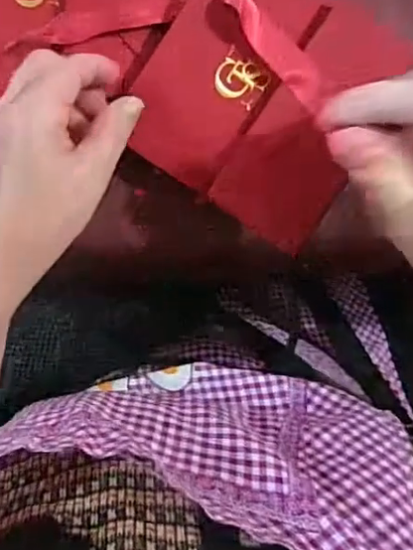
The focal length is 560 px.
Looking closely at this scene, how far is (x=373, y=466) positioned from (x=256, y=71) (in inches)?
8.45

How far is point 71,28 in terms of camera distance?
0.315 metres

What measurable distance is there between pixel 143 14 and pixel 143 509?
0.268 meters

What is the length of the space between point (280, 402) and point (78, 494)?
0.430 ft

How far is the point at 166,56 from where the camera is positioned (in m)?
0.315

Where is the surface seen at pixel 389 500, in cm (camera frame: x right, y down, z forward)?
(7.2, 9.1, 25.2)

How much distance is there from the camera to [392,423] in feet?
0.985

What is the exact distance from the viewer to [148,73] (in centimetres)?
31.5

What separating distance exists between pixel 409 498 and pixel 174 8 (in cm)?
27.2

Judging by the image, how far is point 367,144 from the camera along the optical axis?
26.8 centimetres

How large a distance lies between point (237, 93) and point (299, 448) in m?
0.195

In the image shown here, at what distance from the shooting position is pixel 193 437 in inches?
10.40

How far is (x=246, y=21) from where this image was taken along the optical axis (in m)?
0.308

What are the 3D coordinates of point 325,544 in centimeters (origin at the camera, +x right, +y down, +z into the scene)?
(4.1, 9.6, 22.1)

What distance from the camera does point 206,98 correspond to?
12.83 inches

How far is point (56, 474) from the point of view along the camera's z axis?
25.5 centimetres

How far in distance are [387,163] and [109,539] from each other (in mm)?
200

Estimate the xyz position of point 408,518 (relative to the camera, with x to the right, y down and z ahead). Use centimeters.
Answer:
(7.7, 9.5, 24.6)
